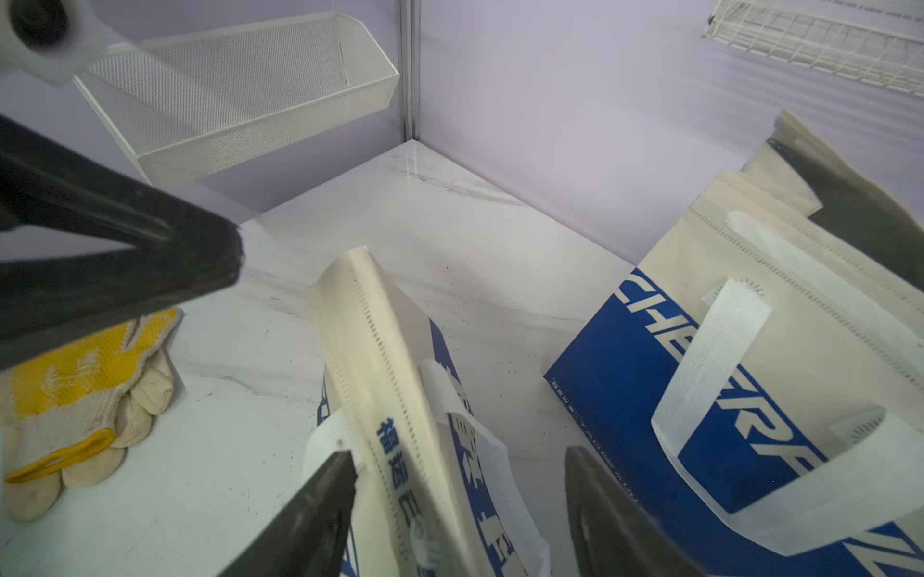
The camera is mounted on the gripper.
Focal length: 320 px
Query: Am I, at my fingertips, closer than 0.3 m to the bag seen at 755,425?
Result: yes
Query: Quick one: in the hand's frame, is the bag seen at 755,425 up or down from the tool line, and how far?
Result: down by 0.079 m
